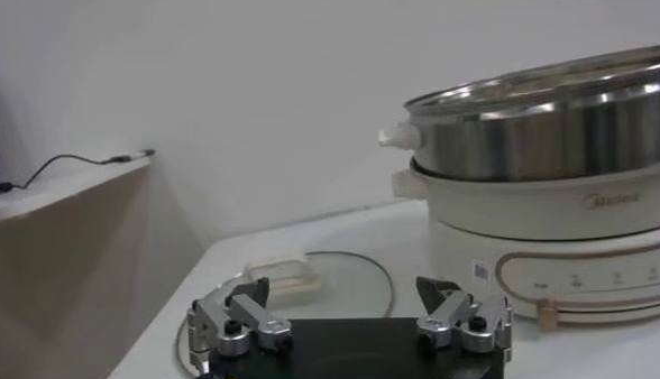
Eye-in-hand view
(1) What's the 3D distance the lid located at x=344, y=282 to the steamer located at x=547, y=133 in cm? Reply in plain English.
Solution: Straight line: 32.3 cm.
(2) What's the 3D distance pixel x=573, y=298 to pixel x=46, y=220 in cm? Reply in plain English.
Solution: Straight line: 98.2 cm.
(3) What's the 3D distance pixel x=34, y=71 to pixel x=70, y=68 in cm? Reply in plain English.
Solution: Straight line: 7.5 cm.
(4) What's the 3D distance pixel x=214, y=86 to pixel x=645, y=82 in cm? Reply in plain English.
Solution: Straight line: 65.7 cm.
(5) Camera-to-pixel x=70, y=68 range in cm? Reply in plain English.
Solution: Pixel x=70, y=68 sits about 72.1 cm away.
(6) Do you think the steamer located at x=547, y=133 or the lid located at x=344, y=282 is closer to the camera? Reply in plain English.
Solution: I'd say the steamer.
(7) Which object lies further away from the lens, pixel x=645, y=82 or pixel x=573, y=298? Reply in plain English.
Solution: I'd go with pixel x=573, y=298.
